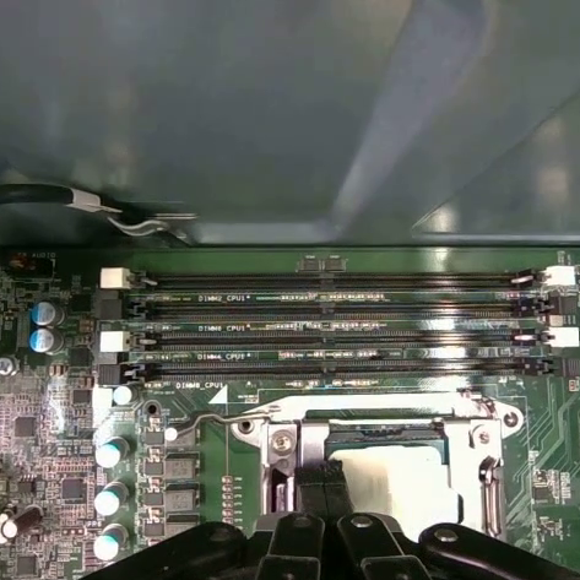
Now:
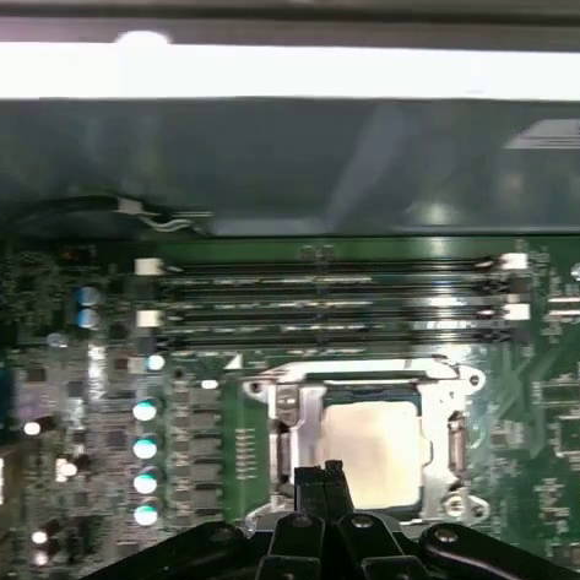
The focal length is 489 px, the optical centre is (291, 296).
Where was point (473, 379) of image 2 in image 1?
[510, 419]
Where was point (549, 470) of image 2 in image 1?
out of view
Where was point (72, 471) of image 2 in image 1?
[18, 529]
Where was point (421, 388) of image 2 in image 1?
[447, 429]
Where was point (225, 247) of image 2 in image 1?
[211, 256]
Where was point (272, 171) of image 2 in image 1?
[263, 146]
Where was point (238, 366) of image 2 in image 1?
[225, 400]
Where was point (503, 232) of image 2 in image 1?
[542, 242]
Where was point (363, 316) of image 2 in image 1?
[377, 341]
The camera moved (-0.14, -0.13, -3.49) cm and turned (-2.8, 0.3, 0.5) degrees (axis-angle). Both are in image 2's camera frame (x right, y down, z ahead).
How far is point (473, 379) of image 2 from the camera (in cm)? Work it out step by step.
Same point in image 1: (510, 419)
Lens distortion: small
Without the rotation = (510, 419) rotated by (2.8, -0.3, -0.5) degrees = (506, 392)
Shift in x = 506 - 473 = 33 px
Pixels from centre = 506 - 291 = 215 px
Depth = (focal length × move right - pixels from centre × move ahead) / shift = (489 × (-0.14) - 215 × (-3.49)) / 33 = (-68.46 - (-750.35)) / 33 = 681.89 / 33 = 20.7 cm
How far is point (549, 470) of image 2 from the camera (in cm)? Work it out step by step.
Same point in image 1: out of view, so can't triangulate
Estimated depth ≈ 21.1 cm
